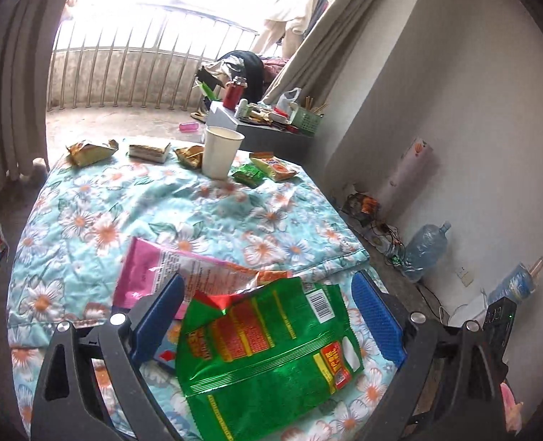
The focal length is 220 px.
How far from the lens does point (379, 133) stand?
144.1cm

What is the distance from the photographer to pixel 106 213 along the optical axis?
234 mm

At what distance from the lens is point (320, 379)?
18.8 cm

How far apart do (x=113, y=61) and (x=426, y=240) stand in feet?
9.595

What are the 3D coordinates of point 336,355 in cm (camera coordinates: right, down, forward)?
(7.6, 15.7, 21.2)

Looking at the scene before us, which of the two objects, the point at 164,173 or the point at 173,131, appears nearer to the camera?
the point at 164,173

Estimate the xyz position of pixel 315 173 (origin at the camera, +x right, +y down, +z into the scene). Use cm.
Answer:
(30.3, -32.4, 148.9)

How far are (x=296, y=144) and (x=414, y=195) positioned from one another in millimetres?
1034

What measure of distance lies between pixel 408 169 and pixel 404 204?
0.350 metres

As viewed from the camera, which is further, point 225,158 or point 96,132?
point 96,132

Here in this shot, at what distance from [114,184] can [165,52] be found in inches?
79.41

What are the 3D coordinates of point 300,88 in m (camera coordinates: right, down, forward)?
(0.198, -0.886, 1.278)

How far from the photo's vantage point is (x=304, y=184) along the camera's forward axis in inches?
20.66

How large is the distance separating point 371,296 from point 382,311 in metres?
0.011

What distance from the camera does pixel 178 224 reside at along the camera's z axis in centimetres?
27.9

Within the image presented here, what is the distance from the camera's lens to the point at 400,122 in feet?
4.793

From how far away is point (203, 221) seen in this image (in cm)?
30.8

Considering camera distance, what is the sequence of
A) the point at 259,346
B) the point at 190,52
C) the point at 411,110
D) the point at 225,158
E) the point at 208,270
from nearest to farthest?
the point at 259,346
the point at 208,270
the point at 225,158
the point at 411,110
the point at 190,52

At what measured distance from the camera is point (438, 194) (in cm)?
130.6

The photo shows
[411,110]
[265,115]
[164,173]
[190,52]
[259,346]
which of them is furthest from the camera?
[190,52]

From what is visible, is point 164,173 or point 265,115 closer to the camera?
point 164,173

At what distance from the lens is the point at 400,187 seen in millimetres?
1388

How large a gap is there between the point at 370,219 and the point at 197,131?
151.5cm
